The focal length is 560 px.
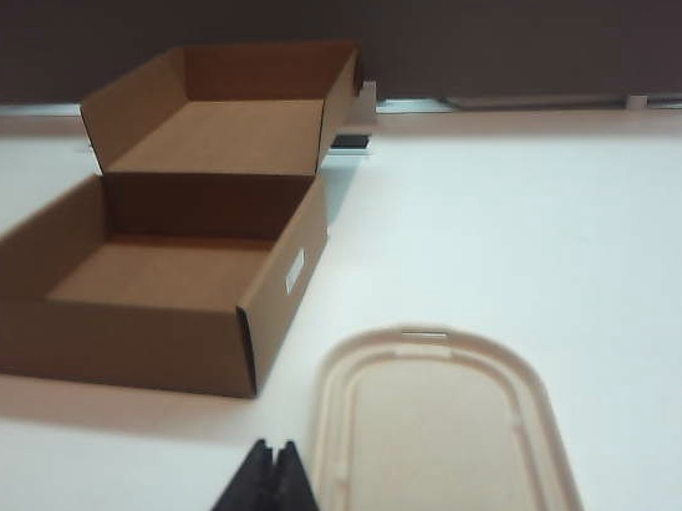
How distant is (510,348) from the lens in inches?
13.81

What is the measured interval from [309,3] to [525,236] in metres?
0.432

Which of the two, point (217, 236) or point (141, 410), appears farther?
point (217, 236)

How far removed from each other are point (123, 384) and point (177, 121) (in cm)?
32.7

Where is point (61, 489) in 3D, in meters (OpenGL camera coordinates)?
(-0.140, -0.117, -0.285)

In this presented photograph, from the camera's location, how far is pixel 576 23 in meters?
0.673

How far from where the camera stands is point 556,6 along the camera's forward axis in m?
0.666

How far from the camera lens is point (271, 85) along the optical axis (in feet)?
1.996

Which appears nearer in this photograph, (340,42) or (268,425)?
(268,425)

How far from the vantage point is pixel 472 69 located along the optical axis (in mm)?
720

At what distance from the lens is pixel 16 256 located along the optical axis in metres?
0.400

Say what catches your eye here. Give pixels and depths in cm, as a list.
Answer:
- lid (437, 444): 29.4 cm

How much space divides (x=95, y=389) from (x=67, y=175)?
393 mm

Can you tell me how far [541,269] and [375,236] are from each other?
0.136 meters

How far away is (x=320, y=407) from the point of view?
321mm

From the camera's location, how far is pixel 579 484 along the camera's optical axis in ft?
0.888

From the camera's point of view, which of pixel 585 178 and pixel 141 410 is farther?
pixel 585 178

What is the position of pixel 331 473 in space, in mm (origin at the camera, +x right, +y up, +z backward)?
(-5, -107, -282)
